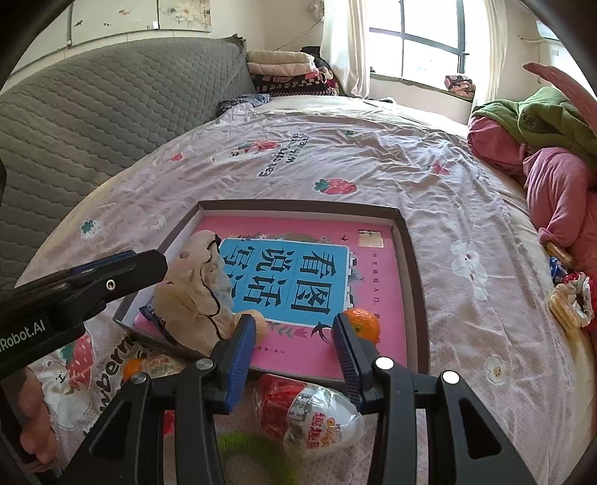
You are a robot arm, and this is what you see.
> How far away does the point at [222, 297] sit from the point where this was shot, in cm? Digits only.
17.0
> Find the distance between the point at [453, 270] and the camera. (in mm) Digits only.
239
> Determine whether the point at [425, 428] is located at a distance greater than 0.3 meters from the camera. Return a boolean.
False
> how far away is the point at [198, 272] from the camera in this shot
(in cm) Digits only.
15.5
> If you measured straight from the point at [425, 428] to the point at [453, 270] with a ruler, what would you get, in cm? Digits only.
19.2
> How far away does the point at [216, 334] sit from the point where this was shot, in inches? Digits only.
6.3
